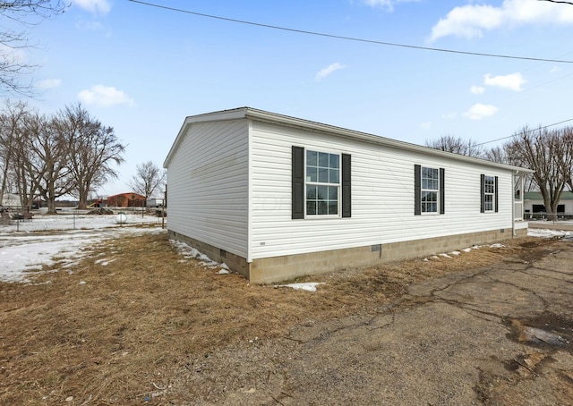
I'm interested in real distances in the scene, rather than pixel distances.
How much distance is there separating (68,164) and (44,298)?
37665mm

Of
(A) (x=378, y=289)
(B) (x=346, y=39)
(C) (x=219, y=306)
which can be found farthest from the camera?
(B) (x=346, y=39)

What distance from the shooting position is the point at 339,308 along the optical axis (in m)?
4.11

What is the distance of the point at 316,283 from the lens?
5340mm

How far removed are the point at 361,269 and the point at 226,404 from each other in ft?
16.3

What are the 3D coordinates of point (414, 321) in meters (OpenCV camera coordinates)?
(1.67, 1.55, 3.65)

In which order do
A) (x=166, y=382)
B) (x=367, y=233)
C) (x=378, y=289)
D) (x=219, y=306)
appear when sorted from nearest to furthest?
(x=166, y=382) < (x=219, y=306) < (x=378, y=289) < (x=367, y=233)

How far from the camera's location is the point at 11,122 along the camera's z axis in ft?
78.9

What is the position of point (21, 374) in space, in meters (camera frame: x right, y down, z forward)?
(-2.30, 1.49, 2.43)

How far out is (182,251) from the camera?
8570 mm

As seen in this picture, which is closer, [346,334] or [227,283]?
[346,334]

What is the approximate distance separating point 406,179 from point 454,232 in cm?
301

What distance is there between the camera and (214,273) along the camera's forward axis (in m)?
5.92

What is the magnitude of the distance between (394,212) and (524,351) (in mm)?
4874

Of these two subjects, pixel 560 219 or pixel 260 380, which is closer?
pixel 260 380

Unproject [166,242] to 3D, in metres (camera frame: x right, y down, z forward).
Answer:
(-4.57, 1.52, 10.72)

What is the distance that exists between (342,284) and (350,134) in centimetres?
334

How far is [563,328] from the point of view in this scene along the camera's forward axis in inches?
136

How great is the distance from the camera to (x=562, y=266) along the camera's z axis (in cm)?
697

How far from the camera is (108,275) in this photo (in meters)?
5.95

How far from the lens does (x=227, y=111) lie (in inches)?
228

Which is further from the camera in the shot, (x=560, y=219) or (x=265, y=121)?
(x=560, y=219)

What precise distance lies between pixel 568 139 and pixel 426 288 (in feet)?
105
